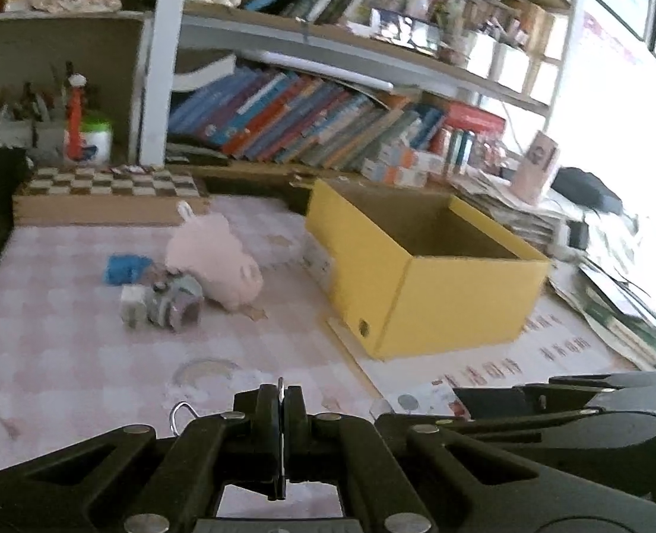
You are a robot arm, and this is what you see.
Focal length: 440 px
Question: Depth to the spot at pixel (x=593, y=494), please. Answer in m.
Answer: Roughly 0.060 m.

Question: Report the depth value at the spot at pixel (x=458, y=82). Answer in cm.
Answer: Roughly 110.3 cm.

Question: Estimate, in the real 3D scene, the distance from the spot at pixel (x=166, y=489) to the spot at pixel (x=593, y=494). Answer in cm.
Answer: Roughly 7.5 cm.

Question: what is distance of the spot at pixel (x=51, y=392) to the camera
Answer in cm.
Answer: Roughly 29.3 cm.

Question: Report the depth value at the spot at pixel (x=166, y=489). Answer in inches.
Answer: Roughly 2.5 in.

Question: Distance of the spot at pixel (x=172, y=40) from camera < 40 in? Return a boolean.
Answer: True

